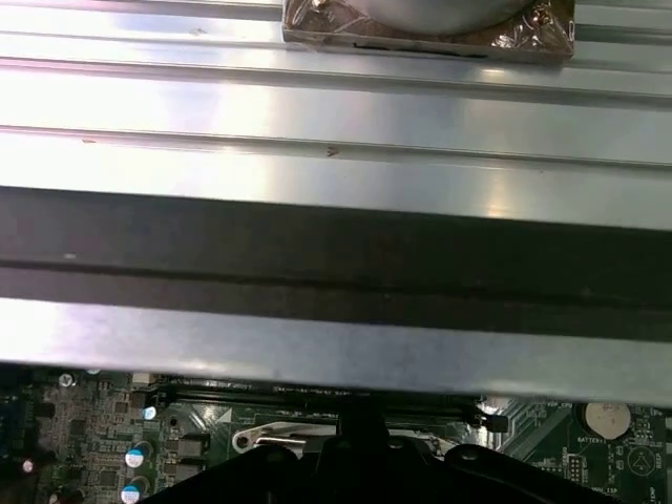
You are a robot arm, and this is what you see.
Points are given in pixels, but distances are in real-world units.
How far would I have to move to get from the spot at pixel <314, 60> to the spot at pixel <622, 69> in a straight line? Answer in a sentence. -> I'd say 172mm.
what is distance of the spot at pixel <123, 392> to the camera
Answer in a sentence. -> It's 187mm away.
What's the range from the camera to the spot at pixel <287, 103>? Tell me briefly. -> Close to 229mm.
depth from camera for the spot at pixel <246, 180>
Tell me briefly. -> 226mm, roughly.
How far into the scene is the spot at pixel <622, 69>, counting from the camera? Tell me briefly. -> Roughly 231mm from the viewpoint.
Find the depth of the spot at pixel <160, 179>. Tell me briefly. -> About 225mm from the camera.
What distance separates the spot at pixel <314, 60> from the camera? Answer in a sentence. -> It's roughly 232mm from the lens.
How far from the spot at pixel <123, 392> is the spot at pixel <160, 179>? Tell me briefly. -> About 110mm apart.
